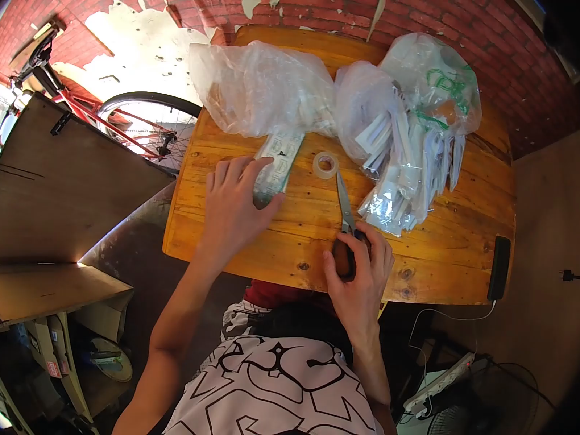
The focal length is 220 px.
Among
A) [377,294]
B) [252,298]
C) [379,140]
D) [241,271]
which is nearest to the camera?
[377,294]

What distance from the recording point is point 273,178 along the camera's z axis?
1.223ft

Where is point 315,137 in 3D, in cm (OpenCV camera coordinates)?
(4.8, -14.6, 38.9)

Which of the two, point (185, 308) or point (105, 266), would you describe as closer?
point (185, 308)

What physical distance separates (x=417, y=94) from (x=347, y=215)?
0.801 feet

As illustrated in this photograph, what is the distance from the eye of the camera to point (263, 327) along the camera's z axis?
0.442 meters

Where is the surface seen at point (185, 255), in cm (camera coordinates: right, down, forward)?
(-18.7, 6.8, 36.4)

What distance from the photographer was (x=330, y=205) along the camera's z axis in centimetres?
37.8

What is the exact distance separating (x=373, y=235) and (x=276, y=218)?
0.161 meters

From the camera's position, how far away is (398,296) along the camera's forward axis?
0.365 metres

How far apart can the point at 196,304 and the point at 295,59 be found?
1.362 ft

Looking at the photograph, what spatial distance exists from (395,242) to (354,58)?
16.38 inches

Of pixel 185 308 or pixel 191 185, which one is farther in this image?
pixel 191 185

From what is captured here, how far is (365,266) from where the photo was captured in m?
0.289

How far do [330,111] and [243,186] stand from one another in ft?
0.664

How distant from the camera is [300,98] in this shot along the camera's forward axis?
36.8cm

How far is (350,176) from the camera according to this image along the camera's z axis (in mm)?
386

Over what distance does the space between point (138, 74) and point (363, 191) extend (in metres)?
0.964

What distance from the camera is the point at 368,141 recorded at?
0.327m

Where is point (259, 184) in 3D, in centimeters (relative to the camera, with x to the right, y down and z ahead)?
(-5.0, -5.6, 37.1)

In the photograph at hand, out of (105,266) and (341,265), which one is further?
(105,266)

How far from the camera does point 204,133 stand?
388 mm

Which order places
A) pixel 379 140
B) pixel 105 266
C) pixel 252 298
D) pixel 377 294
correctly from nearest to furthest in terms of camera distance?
pixel 377 294, pixel 379 140, pixel 252 298, pixel 105 266
